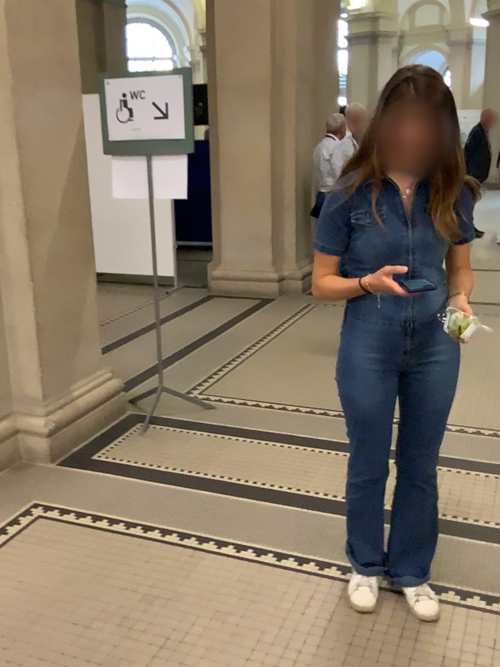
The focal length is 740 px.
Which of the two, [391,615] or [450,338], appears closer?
[450,338]

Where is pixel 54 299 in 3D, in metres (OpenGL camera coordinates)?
(-0.97, 0.17, -3.66)

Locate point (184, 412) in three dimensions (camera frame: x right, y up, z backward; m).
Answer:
(-0.37, -0.44, -4.13)

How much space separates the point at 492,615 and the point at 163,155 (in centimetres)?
263

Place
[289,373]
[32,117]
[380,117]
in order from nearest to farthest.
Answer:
[380,117], [32,117], [289,373]

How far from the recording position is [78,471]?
3.41m

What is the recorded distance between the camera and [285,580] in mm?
2569

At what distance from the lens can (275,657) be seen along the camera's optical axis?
7.18ft

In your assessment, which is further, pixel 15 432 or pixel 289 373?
pixel 289 373

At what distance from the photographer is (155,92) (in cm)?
376

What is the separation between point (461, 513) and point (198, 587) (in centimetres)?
113

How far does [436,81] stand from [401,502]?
1279 mm

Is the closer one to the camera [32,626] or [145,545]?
[32,626]

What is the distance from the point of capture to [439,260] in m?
2.18

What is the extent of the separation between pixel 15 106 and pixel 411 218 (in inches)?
77.7

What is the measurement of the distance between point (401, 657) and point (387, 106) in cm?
156

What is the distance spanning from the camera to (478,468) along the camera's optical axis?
3.40 metres

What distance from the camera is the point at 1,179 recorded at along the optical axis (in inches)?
128

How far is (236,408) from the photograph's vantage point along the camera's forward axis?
13.7 ft

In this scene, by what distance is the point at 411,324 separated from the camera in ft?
7.13

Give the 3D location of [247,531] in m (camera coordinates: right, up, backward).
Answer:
(-0.01, -0.77, -2.90)

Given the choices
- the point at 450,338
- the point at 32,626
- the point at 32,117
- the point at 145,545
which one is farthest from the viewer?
the point at 32,117

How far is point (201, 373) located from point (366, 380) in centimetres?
259
